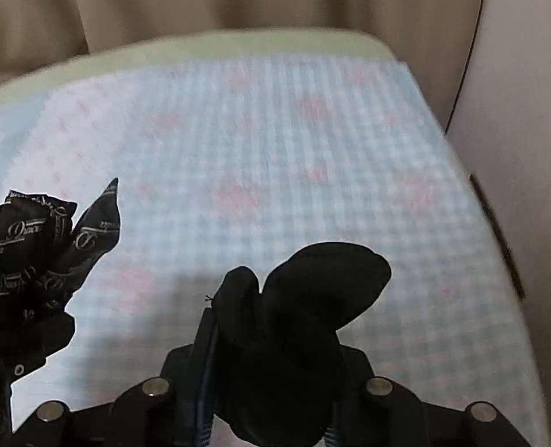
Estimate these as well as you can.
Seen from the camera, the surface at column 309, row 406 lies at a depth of 8.4 centimeters.
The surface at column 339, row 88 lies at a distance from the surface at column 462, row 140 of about 33.1 centimeters.
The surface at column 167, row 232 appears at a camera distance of 29.8 centimeters.
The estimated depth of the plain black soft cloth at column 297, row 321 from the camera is 10.0 centimeters.
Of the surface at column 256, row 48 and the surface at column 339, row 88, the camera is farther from the surface at column 256, row 48.
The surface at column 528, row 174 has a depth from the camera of 40.8 centimeters.
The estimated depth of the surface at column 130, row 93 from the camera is 43.3 centimeters.
